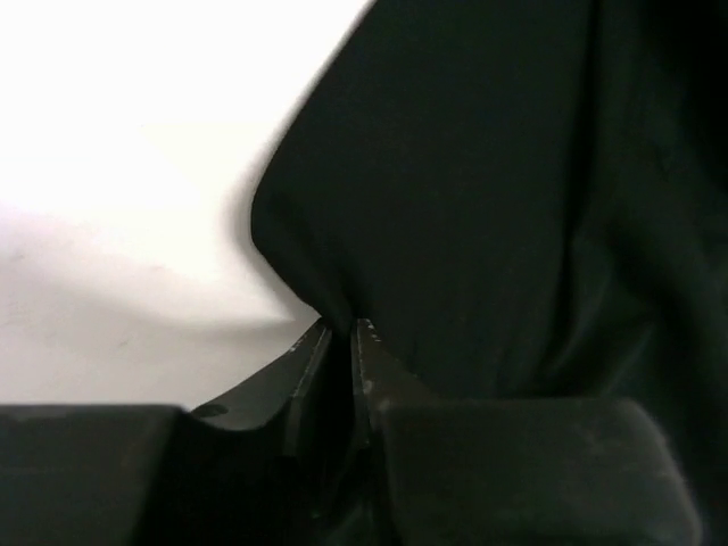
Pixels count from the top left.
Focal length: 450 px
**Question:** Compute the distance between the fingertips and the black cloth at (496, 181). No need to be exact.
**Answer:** 8 cm

